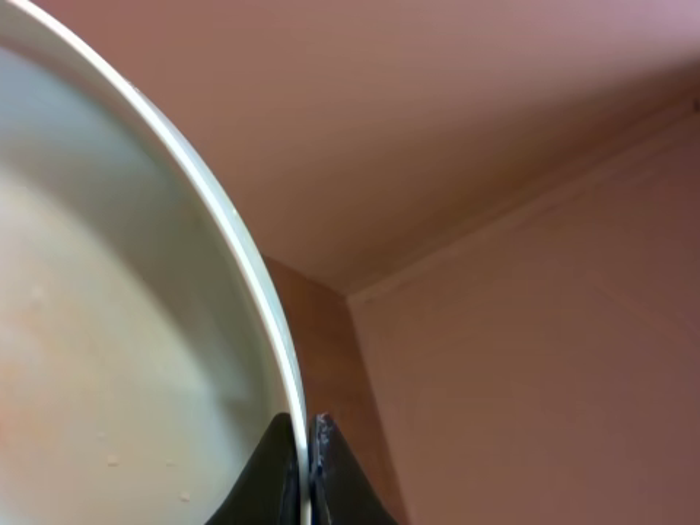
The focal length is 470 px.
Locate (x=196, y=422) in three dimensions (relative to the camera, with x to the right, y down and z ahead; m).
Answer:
(-0.039, 0.040, 0.115)

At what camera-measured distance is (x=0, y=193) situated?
4.25 inches

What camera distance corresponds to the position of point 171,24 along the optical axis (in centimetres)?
41.4

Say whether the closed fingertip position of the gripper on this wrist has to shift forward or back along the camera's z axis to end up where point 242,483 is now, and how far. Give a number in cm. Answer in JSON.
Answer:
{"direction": "back", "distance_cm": 3.1}

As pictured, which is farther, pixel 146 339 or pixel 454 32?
pixel 454 32

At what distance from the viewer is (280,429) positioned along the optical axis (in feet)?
0.27

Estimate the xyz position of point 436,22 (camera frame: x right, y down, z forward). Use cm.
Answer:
(8.8, -24.7, 49.5)

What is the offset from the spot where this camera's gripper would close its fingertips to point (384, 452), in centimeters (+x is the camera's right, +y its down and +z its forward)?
(6.4, 27.8, 69.1)

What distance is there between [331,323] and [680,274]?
0.52m

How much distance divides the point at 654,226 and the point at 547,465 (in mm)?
371

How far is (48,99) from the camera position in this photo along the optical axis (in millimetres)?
94

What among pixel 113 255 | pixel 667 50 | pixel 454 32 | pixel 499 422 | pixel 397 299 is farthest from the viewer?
pixel 397 299

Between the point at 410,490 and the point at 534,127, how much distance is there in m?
0.58

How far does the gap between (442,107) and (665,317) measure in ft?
1.35

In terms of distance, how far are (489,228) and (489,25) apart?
38.4cm

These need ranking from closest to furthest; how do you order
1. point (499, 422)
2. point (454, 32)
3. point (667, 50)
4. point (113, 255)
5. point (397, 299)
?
point (113, 255) < point (454, 32) < point (667, 50) < point (499, 422) < point (397, 299)

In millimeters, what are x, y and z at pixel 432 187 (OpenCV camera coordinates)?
(121, -112, 721)

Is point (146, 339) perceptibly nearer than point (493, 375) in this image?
Yes

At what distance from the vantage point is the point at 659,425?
64.0cm

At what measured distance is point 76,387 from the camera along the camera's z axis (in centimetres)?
12.1

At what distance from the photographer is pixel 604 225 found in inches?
29.44

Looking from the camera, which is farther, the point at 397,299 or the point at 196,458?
the point at 397,299

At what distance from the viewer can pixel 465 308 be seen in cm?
81.5

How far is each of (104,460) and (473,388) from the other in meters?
0.71

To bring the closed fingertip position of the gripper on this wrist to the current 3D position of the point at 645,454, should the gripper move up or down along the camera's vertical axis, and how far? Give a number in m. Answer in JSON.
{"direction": "down", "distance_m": 0.209}

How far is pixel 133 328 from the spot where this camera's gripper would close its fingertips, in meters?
0.05

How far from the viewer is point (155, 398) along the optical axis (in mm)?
117
